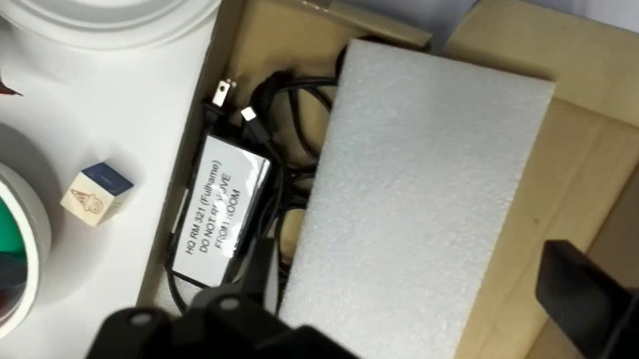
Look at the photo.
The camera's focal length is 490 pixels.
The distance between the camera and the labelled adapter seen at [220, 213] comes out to 31.9 cm.
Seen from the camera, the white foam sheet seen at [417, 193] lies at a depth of 28.1 cm.
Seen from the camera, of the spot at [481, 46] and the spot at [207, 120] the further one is the spot at [207, 120].
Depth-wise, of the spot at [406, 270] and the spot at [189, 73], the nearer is the spot at [406, 270].
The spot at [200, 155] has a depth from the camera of 31.3 cm.
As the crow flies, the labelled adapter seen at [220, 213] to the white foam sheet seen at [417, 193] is 12.8 cm.
